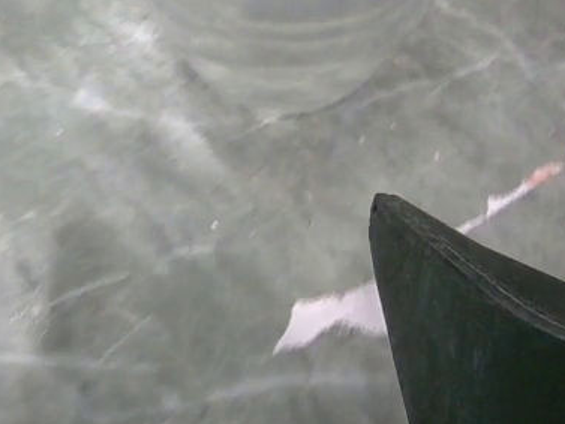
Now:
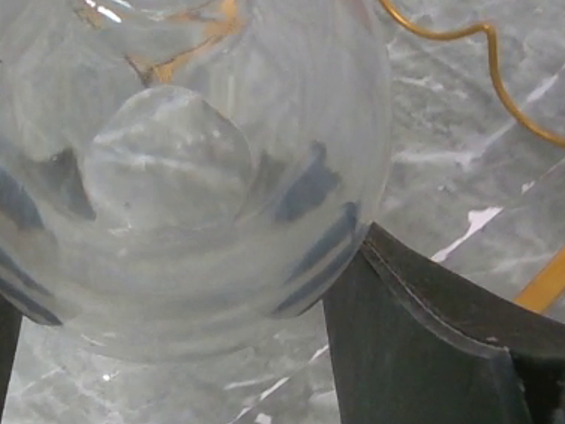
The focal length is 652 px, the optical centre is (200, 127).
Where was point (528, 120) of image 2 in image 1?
out of view
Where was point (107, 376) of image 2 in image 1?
out of view
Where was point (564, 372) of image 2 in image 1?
on the gripper
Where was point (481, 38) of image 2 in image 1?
out of view
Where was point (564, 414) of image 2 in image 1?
on the gripper
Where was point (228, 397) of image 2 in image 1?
out of view
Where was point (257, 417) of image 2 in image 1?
out of view
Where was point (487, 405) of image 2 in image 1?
on the gripper
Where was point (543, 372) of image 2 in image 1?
on the gripper
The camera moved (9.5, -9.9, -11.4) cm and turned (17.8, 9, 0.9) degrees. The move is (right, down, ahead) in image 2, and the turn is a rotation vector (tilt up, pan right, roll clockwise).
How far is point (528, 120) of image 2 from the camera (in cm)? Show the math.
In image 1: out of view, so can't triangulate
Estimated depth: about 38.6 cm
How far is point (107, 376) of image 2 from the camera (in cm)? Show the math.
In image 1: out of view, so can't triangulate
Estimated depth: about 30.9 cm
